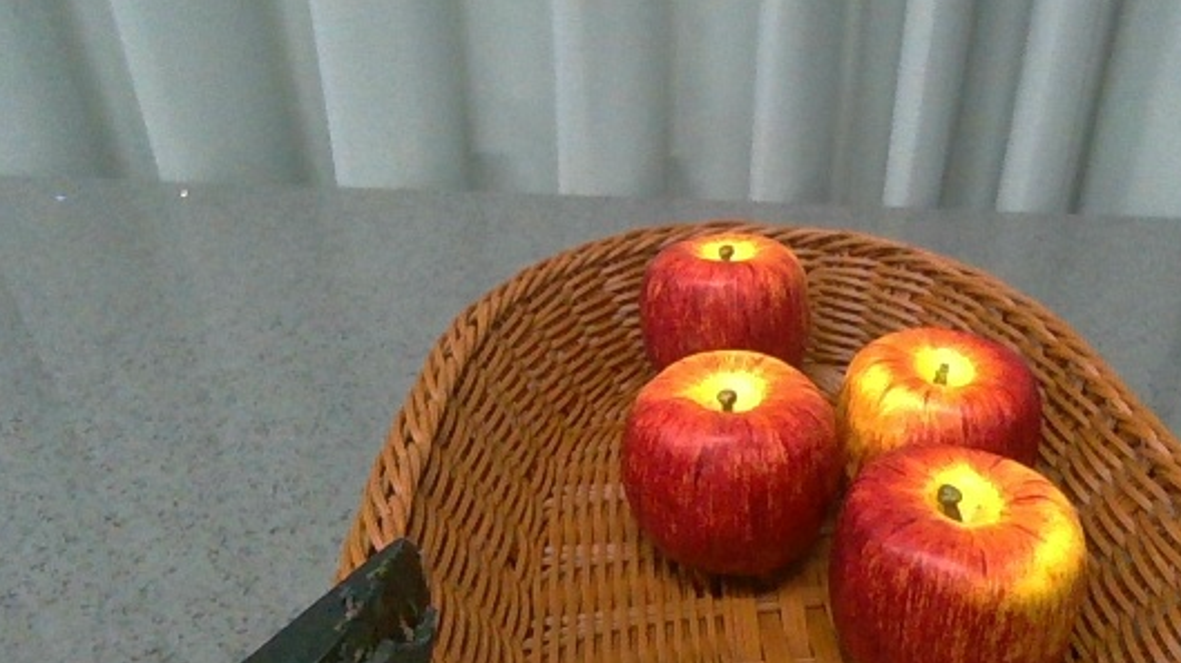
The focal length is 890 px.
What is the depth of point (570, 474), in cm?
34.3
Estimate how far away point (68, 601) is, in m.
0.296
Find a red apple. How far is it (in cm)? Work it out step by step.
Pixel: (722, 291)
Edges: (639, 301), (806, 298)
Apparent size = √((806 - 639)² + (301 - 298)²) = 167 px
True size ≈ 6.7 cm
Distance from the camera = focal length × true size / apparent size = 890 × 6.7 / 167 = 35.7 cm
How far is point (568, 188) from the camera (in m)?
0.658
